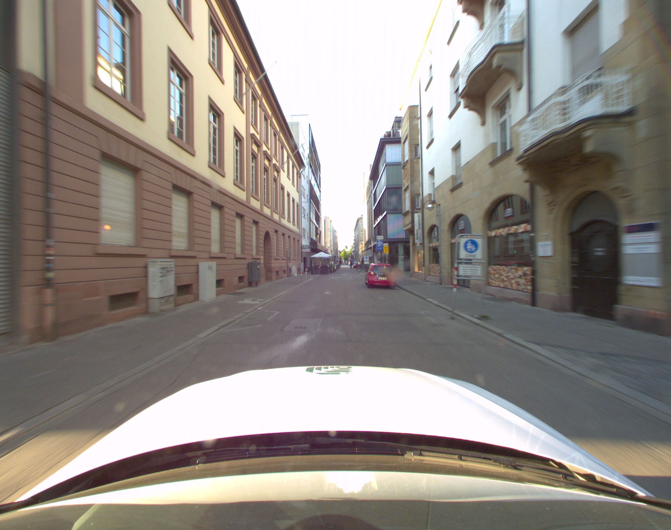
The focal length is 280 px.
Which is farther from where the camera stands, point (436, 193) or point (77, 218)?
point (436, 193)

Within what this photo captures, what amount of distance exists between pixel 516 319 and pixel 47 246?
10.4 metres

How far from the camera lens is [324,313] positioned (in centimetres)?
870

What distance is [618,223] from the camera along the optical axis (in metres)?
6.20

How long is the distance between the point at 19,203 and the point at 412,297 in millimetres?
12461

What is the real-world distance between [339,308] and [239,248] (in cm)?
833

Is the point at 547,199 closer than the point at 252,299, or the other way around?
the point at 547,199

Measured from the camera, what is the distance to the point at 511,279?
34.0ft

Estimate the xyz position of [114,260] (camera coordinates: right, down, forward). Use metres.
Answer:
(-5.40, -0.12, 6.69)

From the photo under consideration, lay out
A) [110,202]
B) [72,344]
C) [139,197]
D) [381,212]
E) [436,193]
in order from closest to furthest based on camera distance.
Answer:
[72,344], [110,202], [139,197], [436,193], [381,212]

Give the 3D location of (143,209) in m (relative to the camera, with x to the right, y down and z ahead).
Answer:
(-5.39, -1.53, 7.71)

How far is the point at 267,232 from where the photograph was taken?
20.6 metres

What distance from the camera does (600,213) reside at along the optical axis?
7034 mm

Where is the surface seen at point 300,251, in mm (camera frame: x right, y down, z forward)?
(-4456, -1694, 35507)

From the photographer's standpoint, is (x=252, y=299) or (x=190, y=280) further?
(x=252, y=299)

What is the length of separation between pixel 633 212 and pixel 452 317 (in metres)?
4.25

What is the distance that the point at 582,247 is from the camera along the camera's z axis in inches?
292

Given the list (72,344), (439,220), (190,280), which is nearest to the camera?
(72,344)

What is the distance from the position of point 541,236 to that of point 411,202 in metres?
13.4

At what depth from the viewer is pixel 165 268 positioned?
321 inches

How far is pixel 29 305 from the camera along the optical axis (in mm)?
4819

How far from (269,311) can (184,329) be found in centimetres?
304

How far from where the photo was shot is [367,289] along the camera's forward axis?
1595cm
